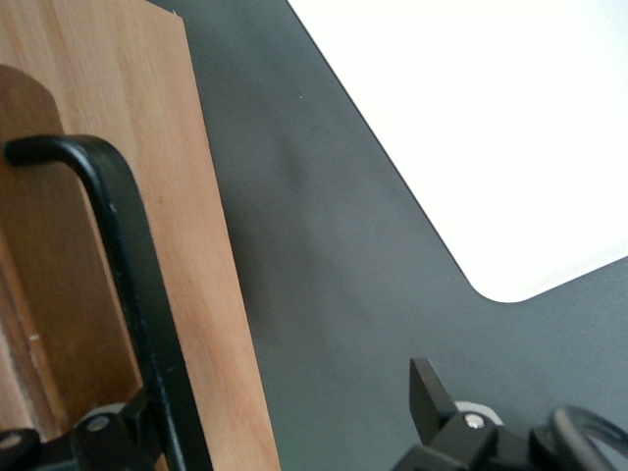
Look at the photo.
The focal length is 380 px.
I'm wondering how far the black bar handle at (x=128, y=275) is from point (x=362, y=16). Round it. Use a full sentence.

The direct distance between point (x=362, y=16) and the black bar handle at (x=128, y=275) works out to 30 cm.

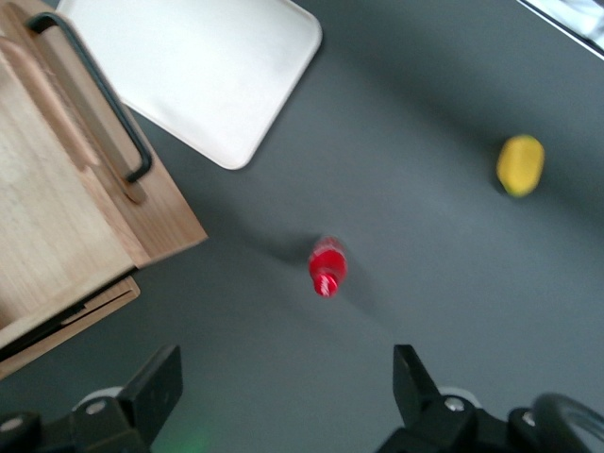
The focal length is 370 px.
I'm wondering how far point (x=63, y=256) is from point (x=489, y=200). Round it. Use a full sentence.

The direct distance between point (x=489, y=200) and point (x=63, y=256) works out to 59 cm.

